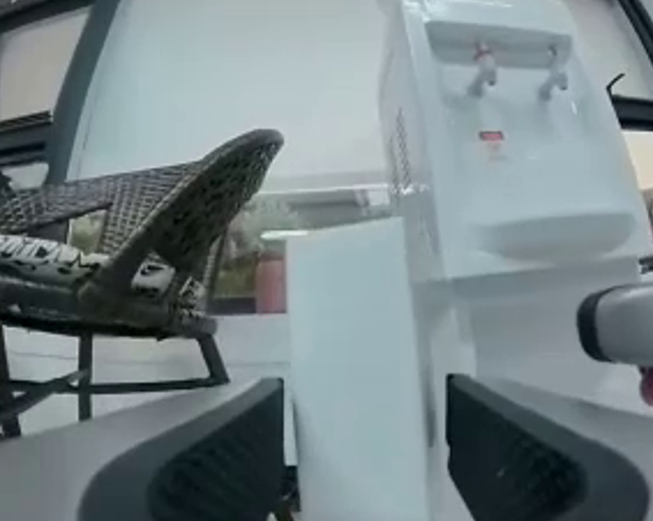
**Question:** Between the surface at column 441, row 88 and the surface at column 494, row 254, which is nearer the lens? Reply in plain English.
**Answer:** Looking at the surface at column 494, row 254 and the surface at column 441, row 88, the camera sits closer to the surface at column 494, row 254.

**Question:** Distance from camera: which is greater, the surface at column 529, row 204 or the surface at column 617, row 1? Reply in plain English.
**Answer:** Of the surface at column 529, row 204 and the surface at column 617, row 1, the one with the larger depth is the surface at column 617, row 1.

**Question:** Say which is nearer to the lens: the surface at column 619, row 102 or the surface at column 215, row 204. Reply in plain English.
**Answer:** Measured from the camera, the closer of the surface at column 619, row 102 and the surface at column 215, row 204 is the surface at column 215, row 204.

**Question:** Find the depth of the surface at column 492, row 287. [cm] Reply in plain English.
**Answer:** As far as I can tell, the surface at column 492, row 287 is 35.1 cm from the camera.

**Question:** Distance between the surface at column 617, row 1 and the surface at column 529, row 204 please
[cm] Reply in plain English.
**Answer:** The segment joining the surface at column 617, row 1 and the surface at column 529, row 204 has a length of 191.1 cm.

